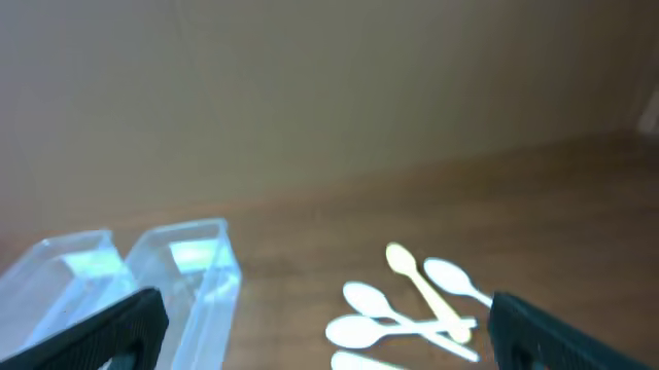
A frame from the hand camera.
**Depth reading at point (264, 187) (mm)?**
It's 684 millimeters away.

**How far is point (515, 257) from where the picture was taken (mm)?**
I'd estimate 445 millimeters.

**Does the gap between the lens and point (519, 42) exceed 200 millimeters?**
Yes

